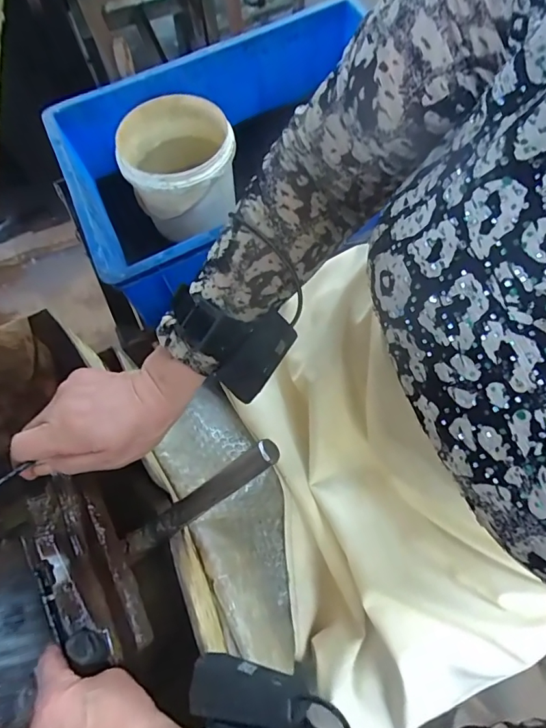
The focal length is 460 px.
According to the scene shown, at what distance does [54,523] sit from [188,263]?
34.4 cm

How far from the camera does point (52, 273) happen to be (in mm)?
1577

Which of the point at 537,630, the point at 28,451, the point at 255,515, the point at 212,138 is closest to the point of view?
the point at 28,451

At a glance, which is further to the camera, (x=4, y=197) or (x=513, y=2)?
(x=4, y=197)

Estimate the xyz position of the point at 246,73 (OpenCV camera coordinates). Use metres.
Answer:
(-0.044, -0.490, 0.768)

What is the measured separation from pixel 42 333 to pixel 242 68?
22.86 inches

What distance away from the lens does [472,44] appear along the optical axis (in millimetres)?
205

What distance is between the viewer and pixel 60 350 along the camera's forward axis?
47.9 cm

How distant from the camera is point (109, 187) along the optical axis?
854mm

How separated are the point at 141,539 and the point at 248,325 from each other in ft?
0.680

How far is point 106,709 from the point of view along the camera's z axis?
310mm

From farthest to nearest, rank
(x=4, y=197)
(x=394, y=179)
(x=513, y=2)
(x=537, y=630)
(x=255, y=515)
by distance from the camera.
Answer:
(x=4, y=197)
(x=255, y=515)
(x=537, y=630)
(x=394, y=179)
(x=513, y=2)

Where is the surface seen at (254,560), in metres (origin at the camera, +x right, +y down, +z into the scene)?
(-0.021, 0.219, 0.507)

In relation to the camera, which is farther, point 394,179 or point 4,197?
point 4,197

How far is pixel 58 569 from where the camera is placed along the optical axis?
385 millimetres

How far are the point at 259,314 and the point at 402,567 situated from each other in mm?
293

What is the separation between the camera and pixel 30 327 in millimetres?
431

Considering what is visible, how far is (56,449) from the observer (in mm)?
340

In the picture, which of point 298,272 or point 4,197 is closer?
point 298,272

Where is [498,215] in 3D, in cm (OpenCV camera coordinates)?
(9.4, -6.2, 19.1)

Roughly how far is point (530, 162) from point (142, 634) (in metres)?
0.394

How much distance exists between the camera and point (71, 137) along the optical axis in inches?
29.55

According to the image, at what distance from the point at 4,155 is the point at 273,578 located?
1344 millimetres
